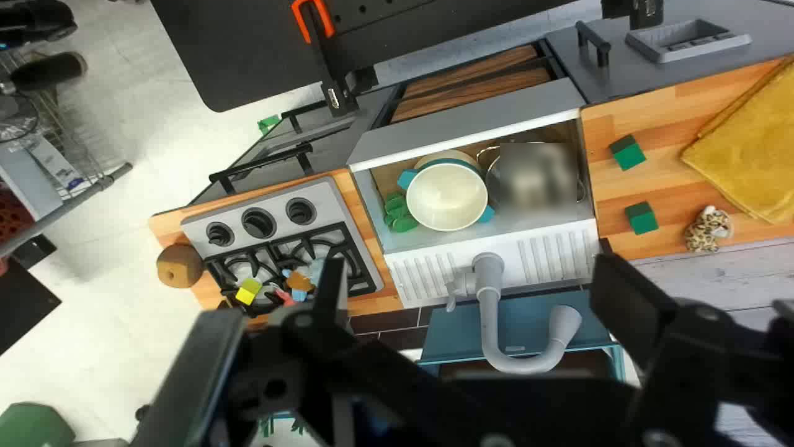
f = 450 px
The leopard-spotted toy, length end to end?
roughly 2.7 inches
Does the leopard-spotted toy stretch wider than 1 inch?
yes
Camera-wise, the folded yellow cloth or the toy stove, which is closer?
the folded yellow cloth
Which one is farther, camera-wise: the white sink or the leopard-spotted toy?
the white sink
